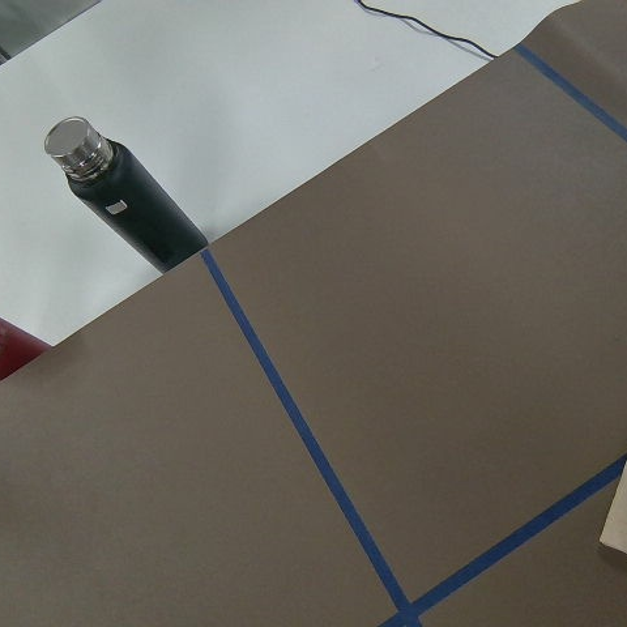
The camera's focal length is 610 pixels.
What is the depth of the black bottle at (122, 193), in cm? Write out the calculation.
Real size ≈ 6.7 cm
Opposite edges: (99, 216), (146, 170)
Size in pixels = √((146 − 99)² + (216 − 170)²) = 66 px
Depth = focal length × real size / size in pixels = 610 × 6.7 / 66 = 61.9 cm
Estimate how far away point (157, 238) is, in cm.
67.5
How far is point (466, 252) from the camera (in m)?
0.561
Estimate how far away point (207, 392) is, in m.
0.563
